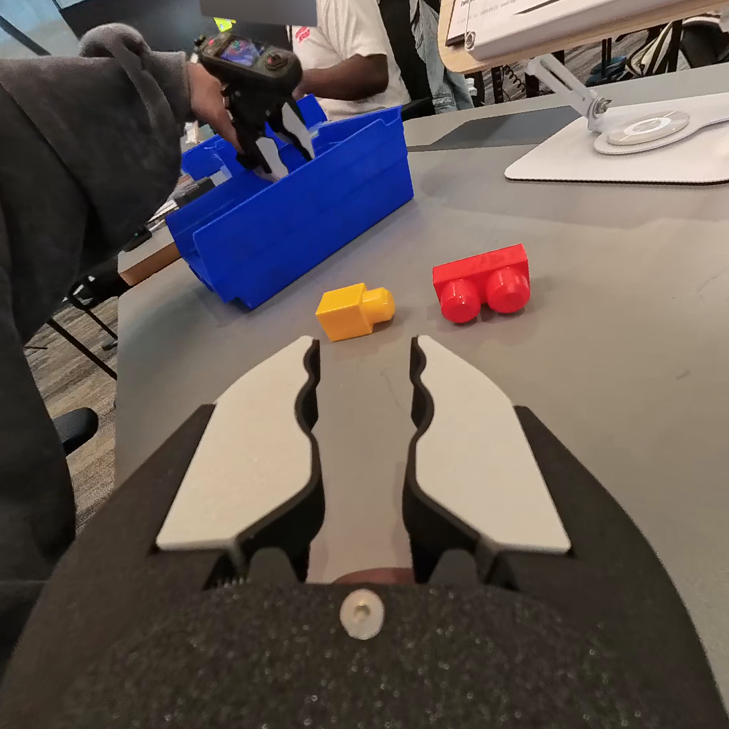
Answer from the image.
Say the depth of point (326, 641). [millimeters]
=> 46
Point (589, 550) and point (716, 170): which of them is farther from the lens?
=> point (716, 170)
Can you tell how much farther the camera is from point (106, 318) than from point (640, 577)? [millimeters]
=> 3170
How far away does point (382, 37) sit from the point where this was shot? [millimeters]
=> 1106
